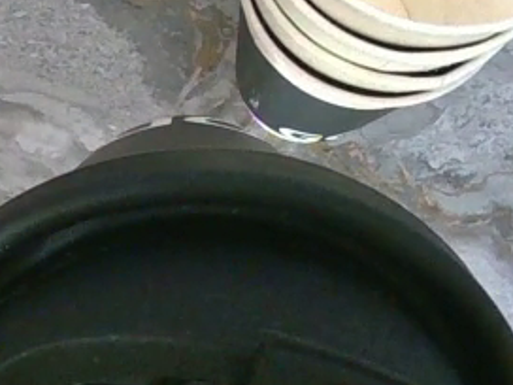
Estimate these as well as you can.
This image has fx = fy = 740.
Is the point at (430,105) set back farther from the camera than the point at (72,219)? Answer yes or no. Yes.
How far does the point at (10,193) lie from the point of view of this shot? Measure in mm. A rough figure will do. 311
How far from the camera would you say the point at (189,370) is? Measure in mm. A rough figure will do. 67
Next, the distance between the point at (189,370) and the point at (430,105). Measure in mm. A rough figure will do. 297
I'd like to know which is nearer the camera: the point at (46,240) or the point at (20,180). point at (46,240)
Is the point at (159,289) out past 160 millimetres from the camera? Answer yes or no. No.
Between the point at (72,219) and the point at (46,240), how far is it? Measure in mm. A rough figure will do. 4
